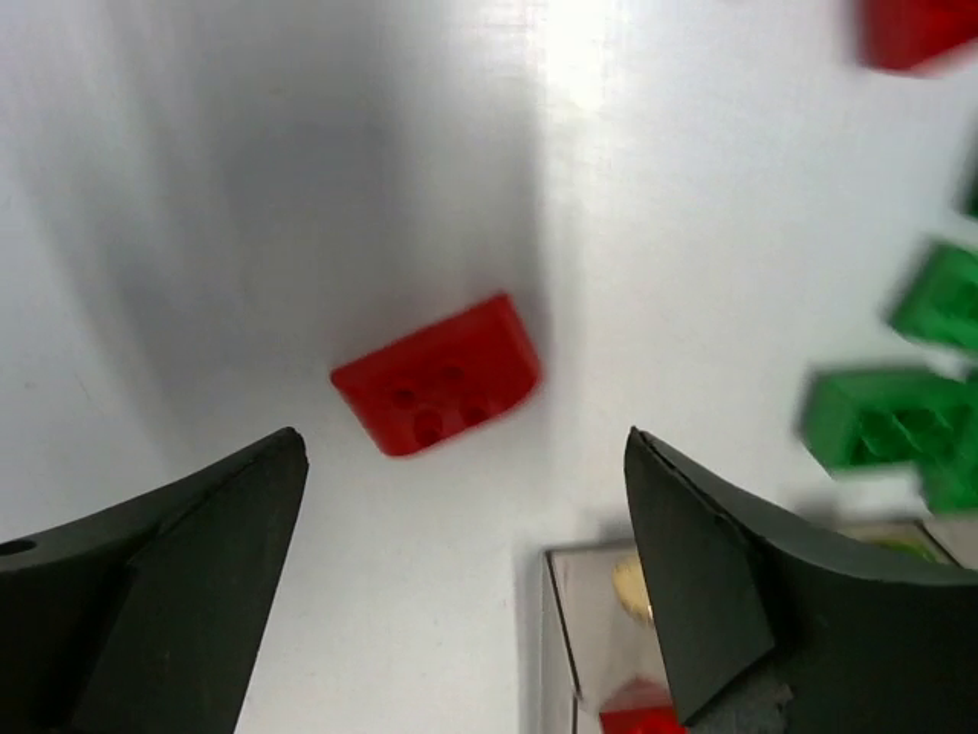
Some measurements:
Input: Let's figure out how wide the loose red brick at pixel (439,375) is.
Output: Roughly 35 millimetres.
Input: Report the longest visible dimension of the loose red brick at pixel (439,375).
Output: Roughly 59 millimetres.
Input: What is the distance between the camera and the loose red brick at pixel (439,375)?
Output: Roughly 180 millimetres.
